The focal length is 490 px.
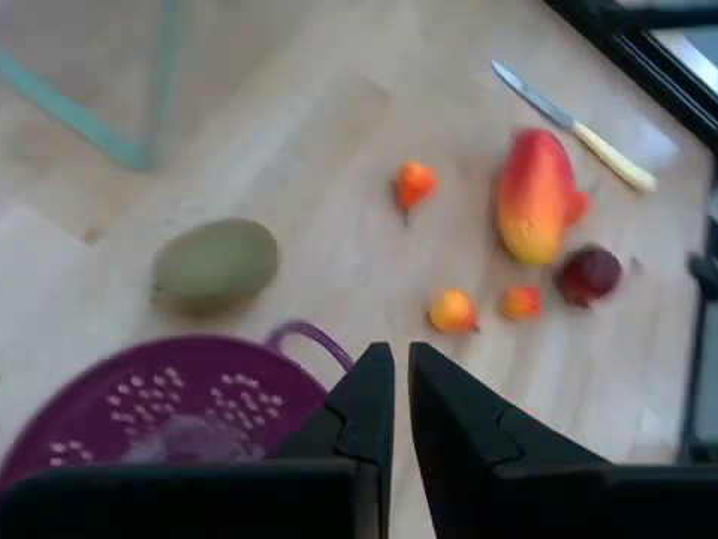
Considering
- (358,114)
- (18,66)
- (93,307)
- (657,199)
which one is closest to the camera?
(93,307)

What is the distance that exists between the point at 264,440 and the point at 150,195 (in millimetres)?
164

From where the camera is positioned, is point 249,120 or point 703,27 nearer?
point 249,120

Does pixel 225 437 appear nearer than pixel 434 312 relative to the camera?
Yes

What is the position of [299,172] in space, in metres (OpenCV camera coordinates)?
(-0.043, -0.069, 0.350)

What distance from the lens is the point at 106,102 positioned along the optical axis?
0.31 metres

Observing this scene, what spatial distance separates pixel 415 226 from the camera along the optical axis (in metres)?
0.38

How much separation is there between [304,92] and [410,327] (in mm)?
197

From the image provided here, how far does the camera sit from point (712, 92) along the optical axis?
63.0 centimetres

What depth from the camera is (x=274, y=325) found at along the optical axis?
1.003ft

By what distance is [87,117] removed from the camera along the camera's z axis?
29.8cm

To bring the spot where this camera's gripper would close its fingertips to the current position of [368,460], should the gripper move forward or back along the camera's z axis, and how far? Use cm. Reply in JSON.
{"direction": "back", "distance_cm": 5.1}

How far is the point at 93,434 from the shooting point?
222 millimetres

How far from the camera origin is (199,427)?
25.5cm

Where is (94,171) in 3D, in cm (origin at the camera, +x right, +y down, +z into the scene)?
(-16.0, -5.9, 29.0)

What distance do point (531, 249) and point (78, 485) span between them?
0.38 metres

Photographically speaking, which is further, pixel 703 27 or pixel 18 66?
pixel 703 27

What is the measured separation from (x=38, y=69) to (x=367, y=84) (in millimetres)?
235

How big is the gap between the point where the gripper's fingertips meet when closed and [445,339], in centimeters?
25.4

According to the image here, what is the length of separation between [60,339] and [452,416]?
25.3cm

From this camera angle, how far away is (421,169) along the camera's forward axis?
36.4cm

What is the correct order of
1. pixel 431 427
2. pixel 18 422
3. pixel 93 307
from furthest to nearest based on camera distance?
1. pixel 93 307
2. pixel 18 422
3. pixel 431 427

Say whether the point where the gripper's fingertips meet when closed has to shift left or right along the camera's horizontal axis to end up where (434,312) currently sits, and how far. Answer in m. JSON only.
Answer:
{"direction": "right", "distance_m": 0.045}

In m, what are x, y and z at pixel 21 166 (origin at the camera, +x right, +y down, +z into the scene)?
(-0.193, -0.059, 0.273)

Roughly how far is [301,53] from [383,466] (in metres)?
0.39

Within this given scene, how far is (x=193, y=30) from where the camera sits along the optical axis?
0.35 m

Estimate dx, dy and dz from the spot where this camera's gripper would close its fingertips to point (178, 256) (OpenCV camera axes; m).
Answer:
(-0.103, -0.027, 0.144)
